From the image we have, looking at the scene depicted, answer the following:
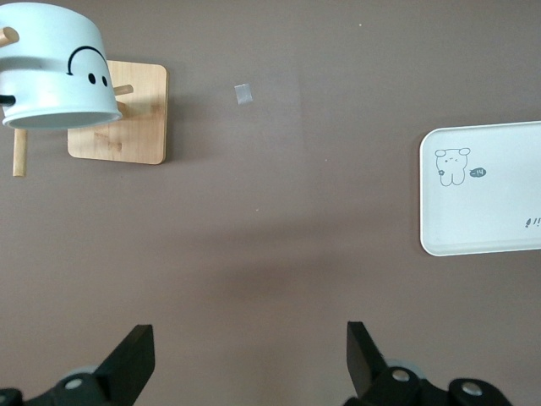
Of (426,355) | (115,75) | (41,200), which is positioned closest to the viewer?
(115,75)

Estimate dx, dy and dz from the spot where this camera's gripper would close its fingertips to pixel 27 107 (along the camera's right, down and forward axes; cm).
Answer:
(-18.8, -14.2, 9.7)

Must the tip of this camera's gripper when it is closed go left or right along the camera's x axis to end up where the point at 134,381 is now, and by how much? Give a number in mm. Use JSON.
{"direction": "left", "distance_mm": 45}

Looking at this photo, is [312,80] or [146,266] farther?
[146,266]

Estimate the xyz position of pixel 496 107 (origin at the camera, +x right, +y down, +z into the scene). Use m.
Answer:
(0.370, -0.164, 0.538)

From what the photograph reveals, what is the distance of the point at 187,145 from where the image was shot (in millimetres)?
549

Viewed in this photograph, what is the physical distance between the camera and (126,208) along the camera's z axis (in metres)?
0.565

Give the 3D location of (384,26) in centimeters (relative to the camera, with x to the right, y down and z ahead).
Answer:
(17.7, -28.8, 52.0)

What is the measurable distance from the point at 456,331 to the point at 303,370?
11.54 inches

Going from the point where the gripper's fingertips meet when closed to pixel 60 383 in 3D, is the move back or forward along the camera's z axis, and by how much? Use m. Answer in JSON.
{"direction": "back", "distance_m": 0.061}

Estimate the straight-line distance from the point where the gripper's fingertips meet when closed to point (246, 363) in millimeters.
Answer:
502

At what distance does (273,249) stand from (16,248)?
1.498ft

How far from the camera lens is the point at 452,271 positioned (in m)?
0.580

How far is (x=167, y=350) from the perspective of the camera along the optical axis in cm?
60.5

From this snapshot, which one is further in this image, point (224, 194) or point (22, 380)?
point (22, 380)

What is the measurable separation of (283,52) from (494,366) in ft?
2.236

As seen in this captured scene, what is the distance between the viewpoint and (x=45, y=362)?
1.998 feet

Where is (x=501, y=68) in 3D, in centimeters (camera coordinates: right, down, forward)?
(37.2, -22.4, 52.9)

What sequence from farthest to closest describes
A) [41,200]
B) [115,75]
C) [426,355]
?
[426,355], [41,200], [115,75]

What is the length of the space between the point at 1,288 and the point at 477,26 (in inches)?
36.57

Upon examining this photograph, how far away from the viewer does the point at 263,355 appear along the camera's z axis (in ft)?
1.988

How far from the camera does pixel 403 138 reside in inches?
21.50

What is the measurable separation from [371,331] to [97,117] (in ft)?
1.802

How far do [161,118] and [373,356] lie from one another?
20.03 inches

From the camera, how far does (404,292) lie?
586mm

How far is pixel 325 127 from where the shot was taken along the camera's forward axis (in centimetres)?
54.4

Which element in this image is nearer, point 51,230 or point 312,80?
point 312,80
